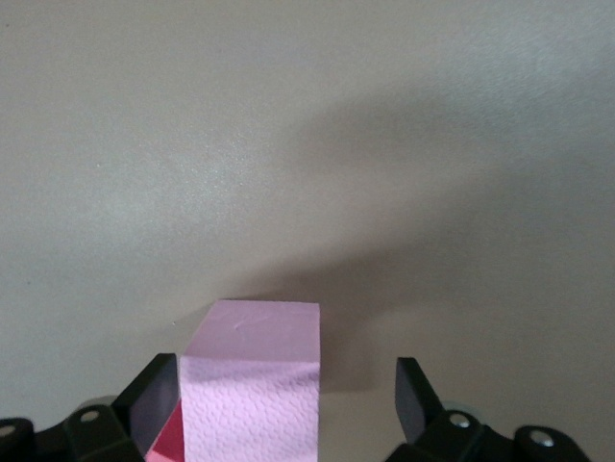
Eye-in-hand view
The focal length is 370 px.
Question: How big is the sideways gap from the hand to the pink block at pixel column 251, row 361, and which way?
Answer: Left by 0.015 m

